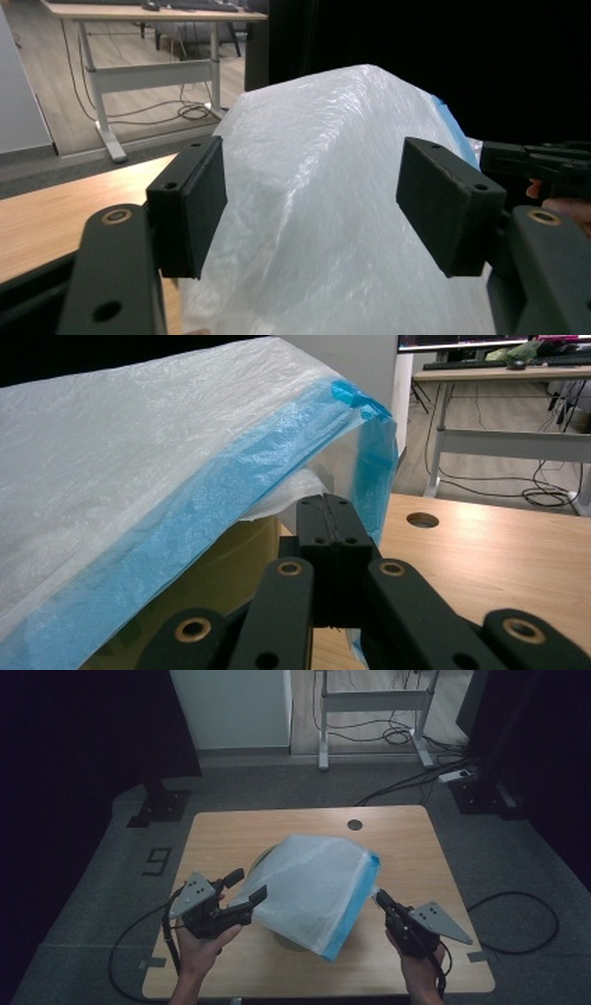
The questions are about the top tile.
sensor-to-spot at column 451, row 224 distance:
8.1 centimetres.
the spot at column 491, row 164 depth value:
26.6 centimetres.
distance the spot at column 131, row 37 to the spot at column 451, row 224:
451.8 centimetres.
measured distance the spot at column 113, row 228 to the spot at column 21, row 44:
419.8 centimetres.
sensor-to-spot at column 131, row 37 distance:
374.0 centimetres.
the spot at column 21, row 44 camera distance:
302.1 centimetres.
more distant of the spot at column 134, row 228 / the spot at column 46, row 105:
The spot at column 46, row 105.
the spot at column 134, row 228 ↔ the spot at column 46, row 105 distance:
256.2 centimetres.
